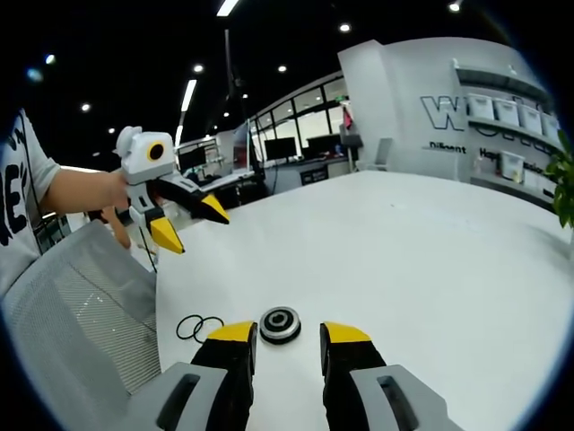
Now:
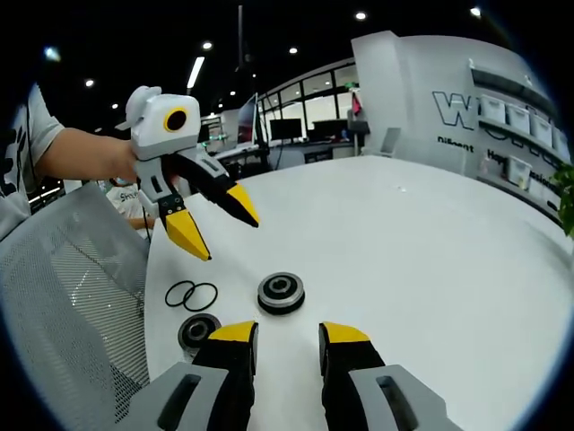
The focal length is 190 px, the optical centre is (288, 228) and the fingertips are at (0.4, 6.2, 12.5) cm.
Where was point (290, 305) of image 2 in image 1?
[288, 336]
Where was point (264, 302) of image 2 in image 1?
[264, 334]
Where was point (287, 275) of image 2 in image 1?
[284, 309]
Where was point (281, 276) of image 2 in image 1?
[279, 310]
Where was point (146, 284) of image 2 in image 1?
[157, 313]
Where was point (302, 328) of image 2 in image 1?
[300, 355]
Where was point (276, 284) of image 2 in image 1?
[275, 318]
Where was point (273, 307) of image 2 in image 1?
[273, 339]
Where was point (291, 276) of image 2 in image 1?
[288, 310]
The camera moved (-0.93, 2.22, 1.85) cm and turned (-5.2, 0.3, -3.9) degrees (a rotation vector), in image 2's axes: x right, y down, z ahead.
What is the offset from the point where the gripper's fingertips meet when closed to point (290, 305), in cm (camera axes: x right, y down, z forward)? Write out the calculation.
Same point in image 1: (288, 336)
Lens distortion: too large to triangulate
Estimated depth ≈ 15.1 cm
Right of the camera ≈ 0.2 cm
Down from the camera ≈ 6.5 cm
Offset = (right, down, depth) − fingertips = (0.2, 6.5, 15.1) − (0.4, 6.2, 12.5) = (-0.2, 0.3, 2.6) cm
Would the fingertips close on that exact spot? no
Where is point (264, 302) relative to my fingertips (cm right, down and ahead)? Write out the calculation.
Same point in image 1: (264, 334)
Lens distortion: too large to triangulate
Estimated depth ≈ 15.6 cm
Right of the camera ≈ -2.1 cm
Down from the camera ≈ 6.4 cm
Offset = (right, down, depth) − fingertips = (-2.1, 6.4, 15.6) − (0.4, 6.2, 12.5) = (-2.5, 0.2, 3.1) cm
Would the fingertips close on that exact spot? no
